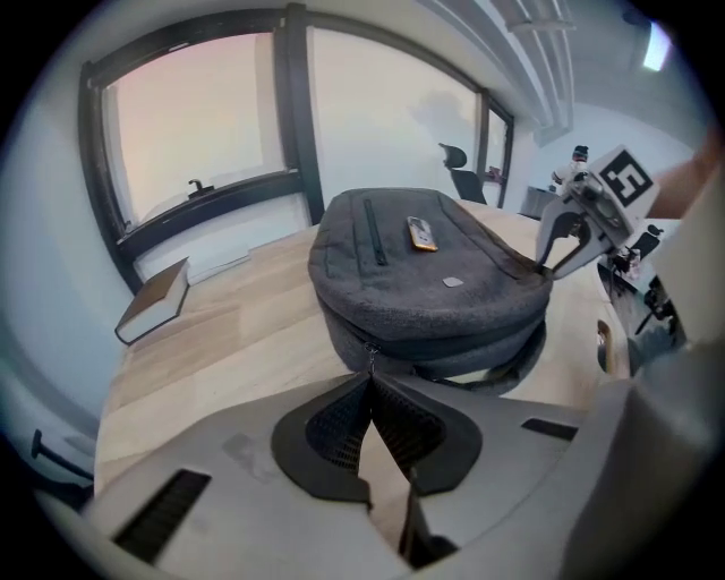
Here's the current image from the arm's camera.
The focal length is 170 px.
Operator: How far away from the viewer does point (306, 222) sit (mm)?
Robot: Maybe 757 mm.
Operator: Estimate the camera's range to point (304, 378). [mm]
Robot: Close to 142 mm.
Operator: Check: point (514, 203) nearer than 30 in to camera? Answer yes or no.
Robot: No
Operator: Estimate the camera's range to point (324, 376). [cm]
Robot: 14 cm or so.
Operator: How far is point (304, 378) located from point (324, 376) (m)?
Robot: About 0.02 m apart.
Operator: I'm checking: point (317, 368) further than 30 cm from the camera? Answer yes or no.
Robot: No
